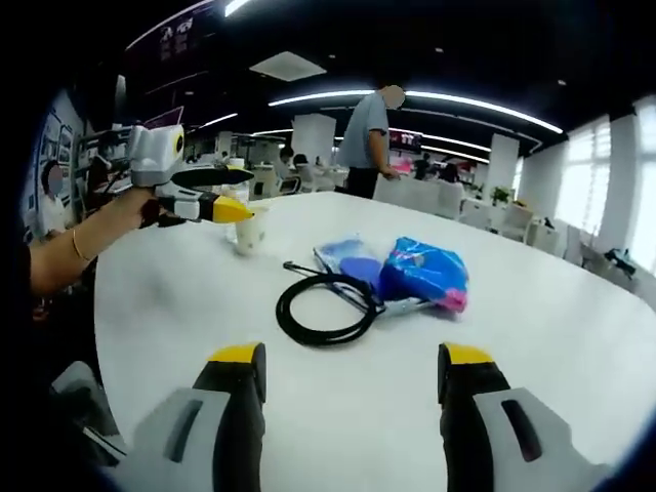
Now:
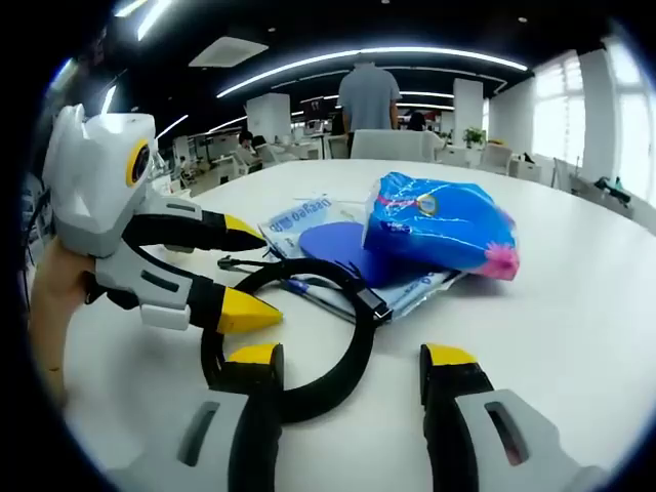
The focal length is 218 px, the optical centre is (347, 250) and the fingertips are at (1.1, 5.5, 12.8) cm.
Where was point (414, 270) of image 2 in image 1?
[403, 293]
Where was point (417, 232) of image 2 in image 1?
[408, 273]
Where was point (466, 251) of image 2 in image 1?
[434, 290]
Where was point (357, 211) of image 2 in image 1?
[379, 253]
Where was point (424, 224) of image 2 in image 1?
[414, 270]
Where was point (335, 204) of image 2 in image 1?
[366, 244]
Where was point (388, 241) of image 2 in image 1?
[393, 275]
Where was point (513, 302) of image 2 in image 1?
[460, 326]
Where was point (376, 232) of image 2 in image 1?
[387, 269]
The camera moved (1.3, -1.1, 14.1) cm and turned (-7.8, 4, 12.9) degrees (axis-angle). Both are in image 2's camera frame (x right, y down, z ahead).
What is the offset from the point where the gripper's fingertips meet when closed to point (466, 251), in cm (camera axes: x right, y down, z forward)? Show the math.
Match in image 1: (434, 290)
Lens distortion: significant, but it mostly cancels in the depth
Without the rotation = (434, 290) rotated by (7.8, -4, -12.9) degrees = (419, 242)
Shift in x = 419 - 466 = -47 px
Pixels from centre = 419 - 347 = 72 px
Depth = (focal length · move right - pixels from centre · move ahead) / shift = (218 · 1.3 - 72 · 14.1) / (-47) = (283.4 - 1015.2) / (-47) = -731.8 / (-47) = 15.6 cm
Right of the camera ≈ 9.5 cm
Down from the camera ≈ 0.1 cm
Offset = (right, down, depth) - fingertips = (9.5, 0.1, 15.6) - (1.1, 5.5, 12.8) = (8.4, -5.4, 2.8) cm
Between the fingers? no
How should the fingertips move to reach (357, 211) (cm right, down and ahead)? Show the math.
Match in image 1: (379, 253)
Lens distortion: small
Without the rotation = (379, 253) rotated by (7.8, -4, -12.9) degrees = (360, 218)
Shift in y = 218 - 211 = 7 px, too small to triangulate
Depth ≈ 27.7 cm
Right of the camera = (x - centre x) · depth / focal length = (357 - 347) · 27.7 / 218 = 1.3 cm
Down from the camera = (y - centre y) · depth / focal length = (211 - 250) · 27.7 / 218 = -5.0 cm
Offset = (right, down, depth) - fingertips = (1.3, -5.0, 27.7) - (1.1, 5.5, 12.8) = (0.2, -10.5, 14.9) cm
Between the fingers? no
